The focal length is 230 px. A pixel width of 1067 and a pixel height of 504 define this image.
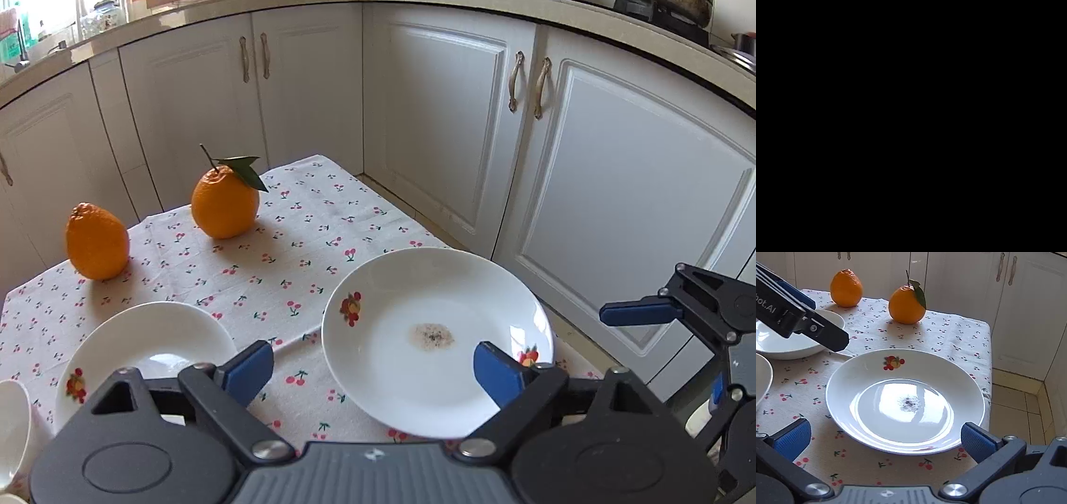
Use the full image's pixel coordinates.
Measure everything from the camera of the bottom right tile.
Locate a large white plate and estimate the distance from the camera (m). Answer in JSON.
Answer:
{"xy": [905, 400], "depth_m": 0.292}

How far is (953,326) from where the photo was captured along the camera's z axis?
510 mm

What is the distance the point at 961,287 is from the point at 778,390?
1.002 meters

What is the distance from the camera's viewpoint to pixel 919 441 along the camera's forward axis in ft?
0.788

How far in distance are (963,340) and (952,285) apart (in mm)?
717

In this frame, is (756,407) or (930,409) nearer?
(756,407)

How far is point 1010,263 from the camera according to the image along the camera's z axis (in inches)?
36.13

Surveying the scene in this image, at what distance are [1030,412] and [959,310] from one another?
2.144ft

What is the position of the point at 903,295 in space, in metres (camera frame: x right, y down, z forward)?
(-0.014, -0.169, 0.457)

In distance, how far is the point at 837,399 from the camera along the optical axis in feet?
0.824

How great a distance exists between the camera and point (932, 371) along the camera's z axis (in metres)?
0.330

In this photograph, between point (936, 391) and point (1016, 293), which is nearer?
point (936, 391)

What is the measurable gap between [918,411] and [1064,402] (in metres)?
0.909

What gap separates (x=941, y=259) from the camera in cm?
100.8

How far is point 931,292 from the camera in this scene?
1119 millimetres

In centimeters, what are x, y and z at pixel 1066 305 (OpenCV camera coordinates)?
(77.5, -33.9, 92.4)

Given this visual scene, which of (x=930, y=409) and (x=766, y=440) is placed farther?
(x=930, y=409)

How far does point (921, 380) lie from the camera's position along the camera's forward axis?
1.085ft
